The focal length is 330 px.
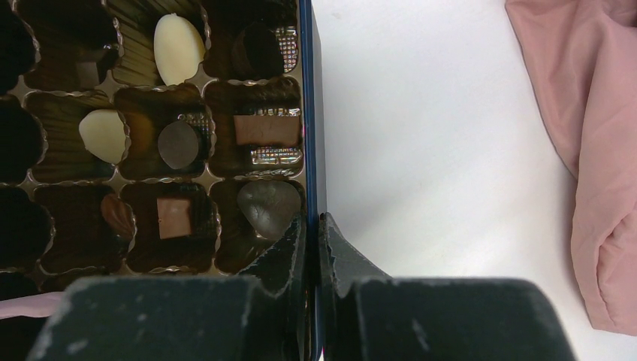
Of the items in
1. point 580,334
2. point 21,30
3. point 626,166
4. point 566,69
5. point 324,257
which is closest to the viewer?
point 324,257

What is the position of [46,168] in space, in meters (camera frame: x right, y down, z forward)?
(-0.139, -0.007, 0.166)

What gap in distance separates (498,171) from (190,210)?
0.25m

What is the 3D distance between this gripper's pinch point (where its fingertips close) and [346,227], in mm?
105

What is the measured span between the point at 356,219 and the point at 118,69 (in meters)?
0.18

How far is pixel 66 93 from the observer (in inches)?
6.49

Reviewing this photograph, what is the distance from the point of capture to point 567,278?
29.8 centimetres

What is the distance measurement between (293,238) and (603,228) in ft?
0.86

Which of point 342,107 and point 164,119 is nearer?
point 164,119

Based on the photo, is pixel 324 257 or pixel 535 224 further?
pixel 535 224

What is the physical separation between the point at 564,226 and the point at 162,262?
333 mm

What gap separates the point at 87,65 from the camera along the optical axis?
0.575ft

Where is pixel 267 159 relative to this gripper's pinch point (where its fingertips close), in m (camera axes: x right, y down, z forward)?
(-0.025, -0.029, 0.030)

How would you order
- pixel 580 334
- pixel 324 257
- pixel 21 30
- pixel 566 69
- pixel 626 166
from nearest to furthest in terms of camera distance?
pixel 324 257 < pixel 21 30 < pixel 626 166 < pixel 566 69 < pixel 580 334

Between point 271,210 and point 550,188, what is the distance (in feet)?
0.86

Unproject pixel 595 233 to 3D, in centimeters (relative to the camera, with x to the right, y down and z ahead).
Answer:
(21.4, 4.0, 24.7)

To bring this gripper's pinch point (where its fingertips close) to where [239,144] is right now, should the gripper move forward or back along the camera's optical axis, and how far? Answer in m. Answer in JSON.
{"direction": "forward", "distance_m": 0.026}

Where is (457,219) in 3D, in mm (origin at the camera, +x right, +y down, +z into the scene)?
(117, 31, 270)

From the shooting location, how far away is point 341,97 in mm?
244

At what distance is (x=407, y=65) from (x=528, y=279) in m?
0.22

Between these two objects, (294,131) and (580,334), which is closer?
(294,131)

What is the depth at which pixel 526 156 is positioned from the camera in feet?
0.93

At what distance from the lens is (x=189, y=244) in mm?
184

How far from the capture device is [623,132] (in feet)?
0.78

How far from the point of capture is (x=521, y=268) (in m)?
0.29

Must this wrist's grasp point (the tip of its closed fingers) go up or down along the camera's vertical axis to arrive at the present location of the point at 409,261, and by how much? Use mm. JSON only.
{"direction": "down", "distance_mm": 48}

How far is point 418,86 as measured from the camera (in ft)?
0.85
